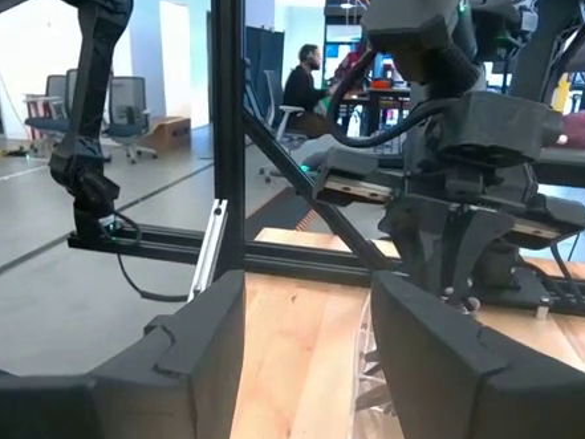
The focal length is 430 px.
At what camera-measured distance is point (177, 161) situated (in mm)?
5098

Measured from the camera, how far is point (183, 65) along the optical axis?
562.1cm

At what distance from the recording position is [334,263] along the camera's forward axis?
2.132ft

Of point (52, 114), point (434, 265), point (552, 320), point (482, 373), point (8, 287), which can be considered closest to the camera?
point (482, 373)

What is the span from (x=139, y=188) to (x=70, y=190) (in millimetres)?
3559

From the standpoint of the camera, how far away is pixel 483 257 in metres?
0.565

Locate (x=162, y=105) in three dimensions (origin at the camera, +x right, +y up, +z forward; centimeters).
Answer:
(-168.4, 147.4, 547.1)

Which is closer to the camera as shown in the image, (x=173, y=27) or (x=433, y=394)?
(x=433, y=394)

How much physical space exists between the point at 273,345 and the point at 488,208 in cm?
28.4

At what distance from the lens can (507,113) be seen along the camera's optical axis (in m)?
0.252

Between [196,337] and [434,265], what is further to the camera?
[434,265]

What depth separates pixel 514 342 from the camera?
0.072 meters

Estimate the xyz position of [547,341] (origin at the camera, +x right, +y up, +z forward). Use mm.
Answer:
(294, -141, 512)

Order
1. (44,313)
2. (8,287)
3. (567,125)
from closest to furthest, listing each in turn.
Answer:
1. (567,125)
2. (44,313)
3. (8,287)

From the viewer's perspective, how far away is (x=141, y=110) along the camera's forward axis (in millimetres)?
4999

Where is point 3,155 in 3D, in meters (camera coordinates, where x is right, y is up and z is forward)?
(-3.540, 0.779, 5.059)

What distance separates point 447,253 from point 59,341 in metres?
2.056

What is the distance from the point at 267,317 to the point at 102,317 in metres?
1.855

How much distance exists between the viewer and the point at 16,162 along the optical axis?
16.526 feet

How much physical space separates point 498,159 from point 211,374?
25.3 cm

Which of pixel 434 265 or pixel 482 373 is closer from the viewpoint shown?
pixel 482 373

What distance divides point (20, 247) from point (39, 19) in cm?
322.7

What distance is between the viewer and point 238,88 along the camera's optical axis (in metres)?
0.565
